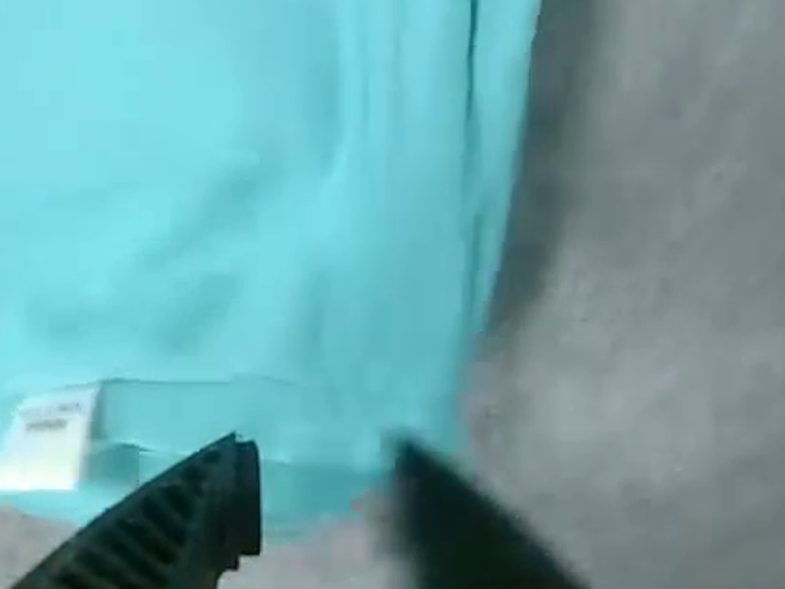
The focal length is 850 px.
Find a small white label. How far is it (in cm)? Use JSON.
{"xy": [42, 454], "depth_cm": 16.1}
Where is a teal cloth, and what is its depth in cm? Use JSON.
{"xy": [179, 159], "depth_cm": 15.5}
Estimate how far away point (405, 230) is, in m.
0.150
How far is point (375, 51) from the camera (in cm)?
14.3
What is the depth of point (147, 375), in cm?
16.5
